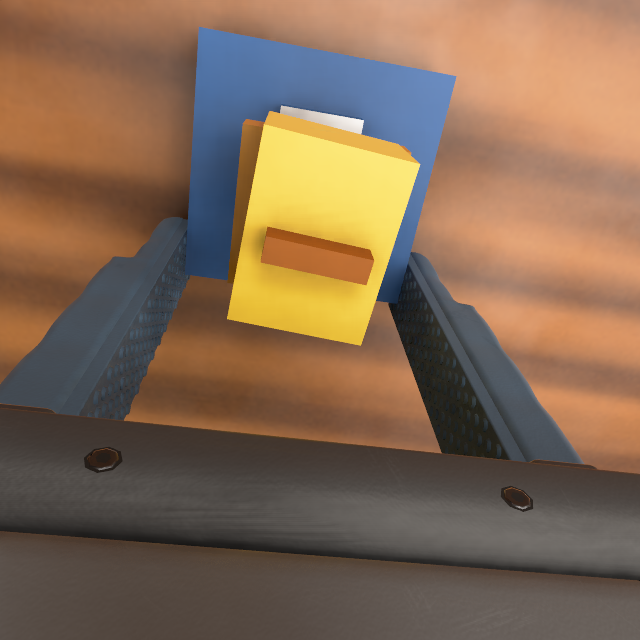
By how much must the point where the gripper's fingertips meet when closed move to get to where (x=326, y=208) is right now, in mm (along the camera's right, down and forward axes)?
(11, -3, -91)

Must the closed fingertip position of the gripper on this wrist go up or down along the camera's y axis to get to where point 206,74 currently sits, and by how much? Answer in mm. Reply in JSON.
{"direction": "up", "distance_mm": 54}

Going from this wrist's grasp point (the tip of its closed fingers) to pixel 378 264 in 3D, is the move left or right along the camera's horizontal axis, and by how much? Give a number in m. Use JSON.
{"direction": "right", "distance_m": 0.024}

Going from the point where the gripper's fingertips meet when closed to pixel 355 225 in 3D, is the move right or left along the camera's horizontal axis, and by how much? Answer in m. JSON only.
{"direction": "right", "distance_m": 0.018}

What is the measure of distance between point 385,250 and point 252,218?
0.102 ft

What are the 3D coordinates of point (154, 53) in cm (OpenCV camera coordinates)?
(-5.8, -9.4, 18.4)

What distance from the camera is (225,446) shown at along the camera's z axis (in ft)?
0.25

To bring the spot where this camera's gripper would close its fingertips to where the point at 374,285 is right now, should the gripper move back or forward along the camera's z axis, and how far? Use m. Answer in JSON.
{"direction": "back", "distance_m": 0.082}

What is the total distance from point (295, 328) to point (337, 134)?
47 mm

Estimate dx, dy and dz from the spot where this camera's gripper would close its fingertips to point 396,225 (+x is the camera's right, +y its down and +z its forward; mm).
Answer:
(27, 1, -89)

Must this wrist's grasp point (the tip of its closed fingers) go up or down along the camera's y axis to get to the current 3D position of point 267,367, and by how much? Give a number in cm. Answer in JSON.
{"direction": "down", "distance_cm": 4.4}

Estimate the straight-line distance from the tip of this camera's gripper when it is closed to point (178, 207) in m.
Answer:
0.05

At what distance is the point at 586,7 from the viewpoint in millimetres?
183

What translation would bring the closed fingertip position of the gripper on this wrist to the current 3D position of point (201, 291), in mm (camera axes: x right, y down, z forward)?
(-41, 10, 20)

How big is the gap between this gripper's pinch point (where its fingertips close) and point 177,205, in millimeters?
53

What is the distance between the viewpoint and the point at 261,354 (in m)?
0.24

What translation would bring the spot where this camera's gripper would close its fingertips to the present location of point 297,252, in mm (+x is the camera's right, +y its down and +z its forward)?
(5, 8, -94)

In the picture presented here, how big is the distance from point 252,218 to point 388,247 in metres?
0.03

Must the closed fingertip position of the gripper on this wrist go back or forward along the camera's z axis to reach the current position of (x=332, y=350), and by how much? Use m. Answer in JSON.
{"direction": "forward", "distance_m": 0.036}

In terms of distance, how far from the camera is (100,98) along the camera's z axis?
0.19m
